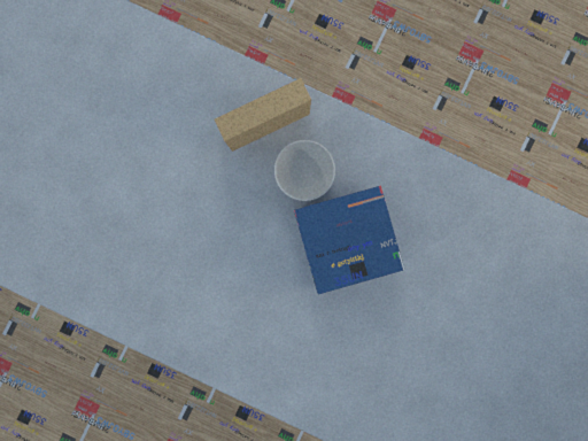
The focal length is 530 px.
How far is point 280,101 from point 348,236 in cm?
22.2 centimetres.
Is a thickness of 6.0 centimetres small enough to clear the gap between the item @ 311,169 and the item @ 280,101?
No.
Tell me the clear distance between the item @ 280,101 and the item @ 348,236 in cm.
13.4 centimetres.
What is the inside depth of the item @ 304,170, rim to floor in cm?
4.2 centimetres.
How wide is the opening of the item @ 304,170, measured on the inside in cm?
9.0 centimetres.
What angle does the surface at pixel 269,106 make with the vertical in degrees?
90°.
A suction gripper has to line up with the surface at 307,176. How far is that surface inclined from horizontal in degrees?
0°.
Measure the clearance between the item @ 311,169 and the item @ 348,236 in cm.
0.9 centimetres.
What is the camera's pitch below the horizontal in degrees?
89°.
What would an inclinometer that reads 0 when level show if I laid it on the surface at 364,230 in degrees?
0°.
